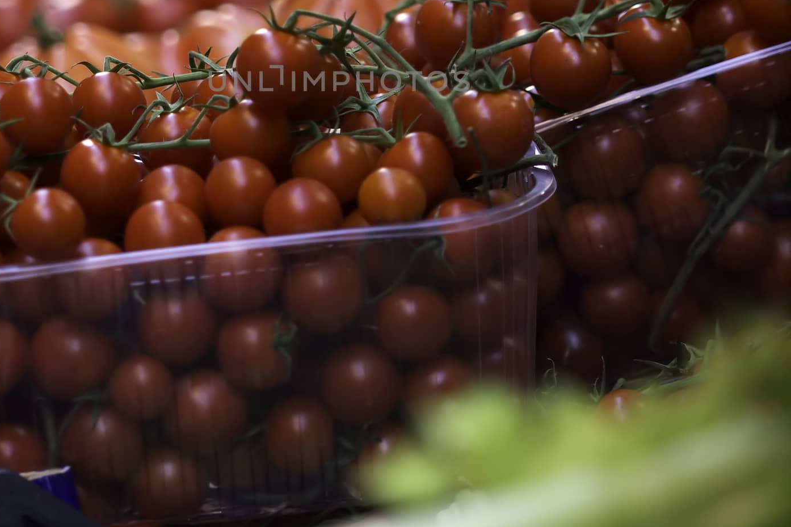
the tomato on the vine at (102, 182) how wide
Give it in centimetres.
2.9 cm.
Please report the distance between the lens and the tomato on the vine at (102, 182). Give it in centimetres.
52.0 cm.
